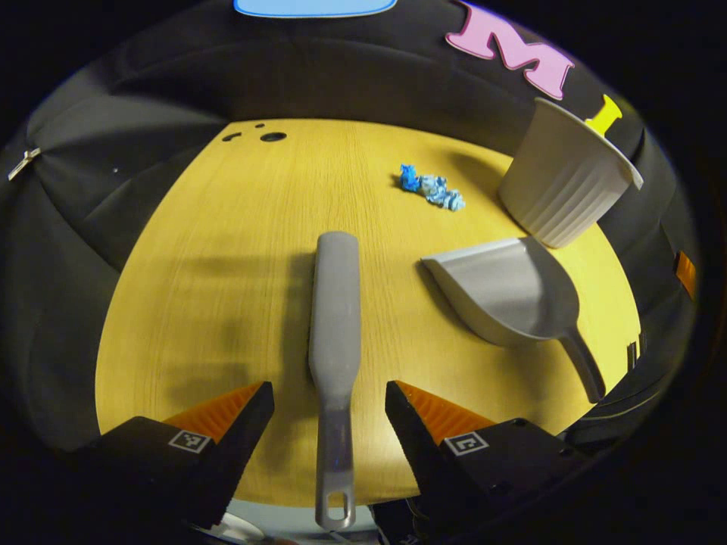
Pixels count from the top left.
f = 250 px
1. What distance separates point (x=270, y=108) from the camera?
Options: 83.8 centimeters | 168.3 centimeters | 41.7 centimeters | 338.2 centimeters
41.7 centimeters
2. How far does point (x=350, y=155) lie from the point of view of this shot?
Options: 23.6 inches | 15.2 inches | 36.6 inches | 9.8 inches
15.2 inches
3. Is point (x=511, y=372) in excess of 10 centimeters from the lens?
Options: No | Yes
Yes
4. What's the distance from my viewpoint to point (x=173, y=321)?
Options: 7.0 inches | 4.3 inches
7.0 inches
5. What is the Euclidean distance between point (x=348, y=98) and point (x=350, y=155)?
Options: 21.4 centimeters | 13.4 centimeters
21.4 centimeters
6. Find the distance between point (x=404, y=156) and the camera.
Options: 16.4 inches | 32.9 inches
16.4 inches
